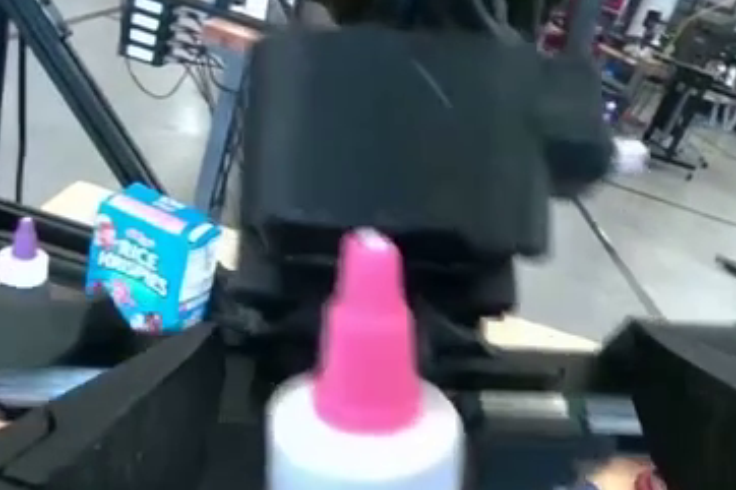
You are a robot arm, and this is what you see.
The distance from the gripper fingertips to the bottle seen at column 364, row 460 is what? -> The gap from the gripper tips to the bottle seen at column 364, row 460 is around 0.027 meters.
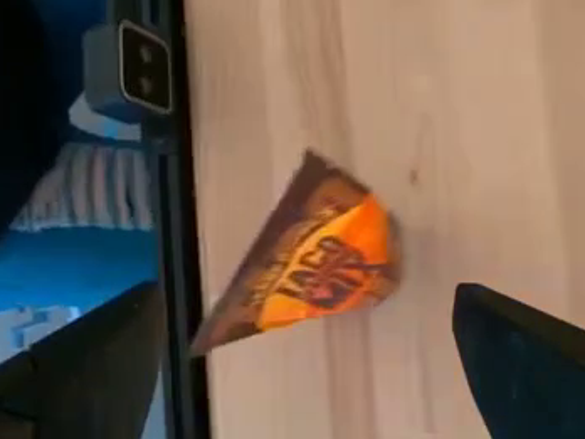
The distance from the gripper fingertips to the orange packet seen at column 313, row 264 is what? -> The gap from the gripper tips to the orange packet seen at column 313, row 264 is around 0.106 meters.
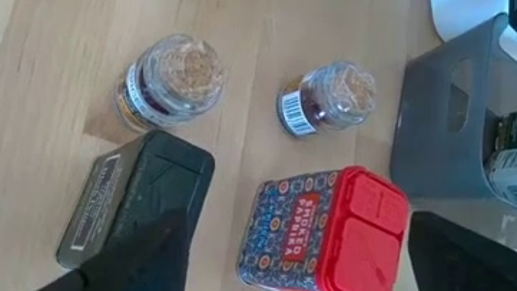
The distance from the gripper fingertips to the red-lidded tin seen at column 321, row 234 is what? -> The gap from the gripper tips to the red-lidded tin seen at column 321, row 234 is around 0.120 meters.
